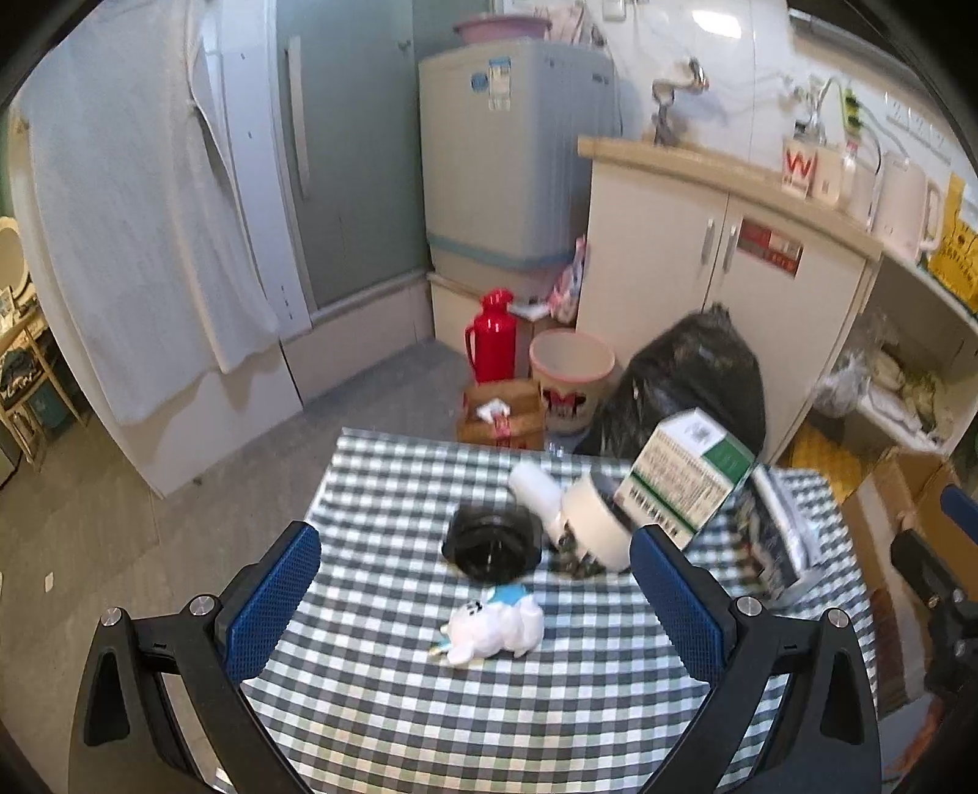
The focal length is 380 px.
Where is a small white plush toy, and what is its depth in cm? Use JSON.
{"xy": [495, 626], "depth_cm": 21.0}
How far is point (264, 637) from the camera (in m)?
0.069
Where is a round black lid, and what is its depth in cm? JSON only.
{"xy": [492, 540], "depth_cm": 26.2}
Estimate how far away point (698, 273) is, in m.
0.699
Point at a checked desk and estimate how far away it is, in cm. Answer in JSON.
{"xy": [391, 702], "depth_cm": 20.2}
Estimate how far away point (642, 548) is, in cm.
9.9
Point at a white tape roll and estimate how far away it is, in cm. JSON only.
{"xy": [590, 528], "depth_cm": 24.5}
